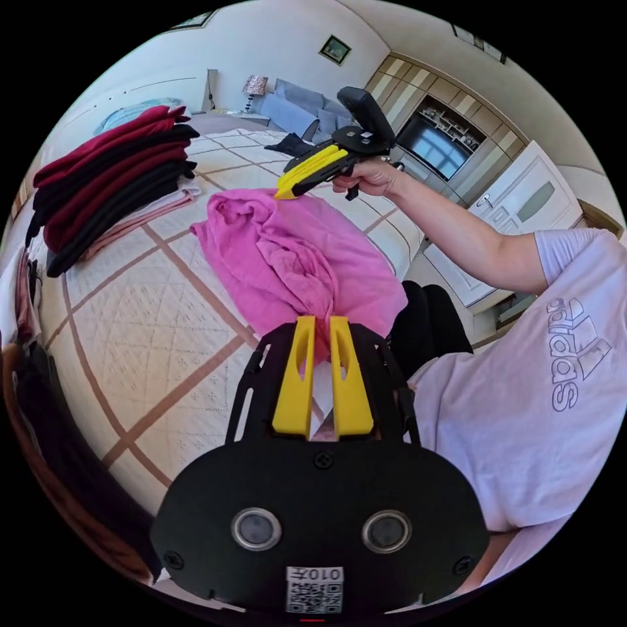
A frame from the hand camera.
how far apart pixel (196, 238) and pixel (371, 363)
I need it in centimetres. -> 28.6 centimetres
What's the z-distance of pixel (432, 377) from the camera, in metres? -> 0.288 metres
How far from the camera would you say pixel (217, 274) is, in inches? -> 8.1 inches
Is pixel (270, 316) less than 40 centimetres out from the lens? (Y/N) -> Y
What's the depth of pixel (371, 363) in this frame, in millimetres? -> 86 millimetres
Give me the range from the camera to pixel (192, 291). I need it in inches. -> 7.5 inches
